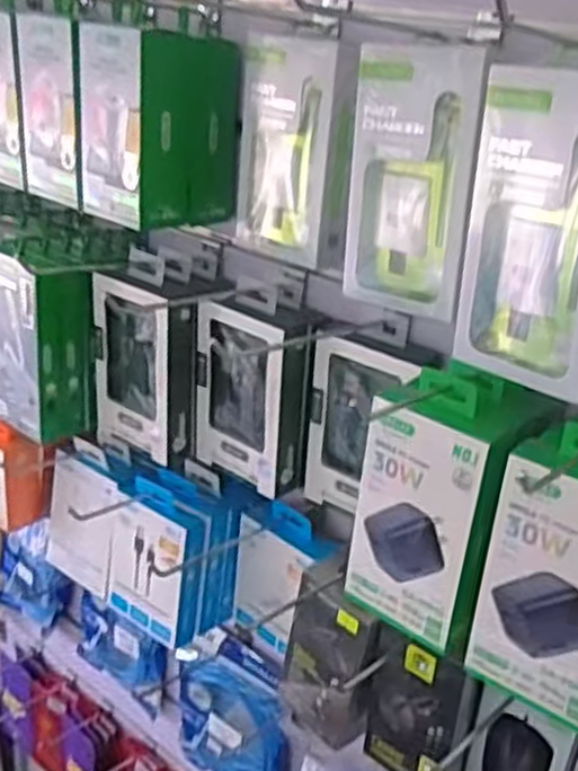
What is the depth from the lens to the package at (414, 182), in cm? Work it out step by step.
Edge pixels: (427, 44), (397, 312)
Physical size across the view ≈ 17.3 cm
Size in pixels = √((427 - 397)² + (312 - 44)²) = 270 px
Focal length ≈ 810 px
Distance from the camera = focal length × physical size / size in pixels = 810 × 17.3 / 270 = 51.9 cm
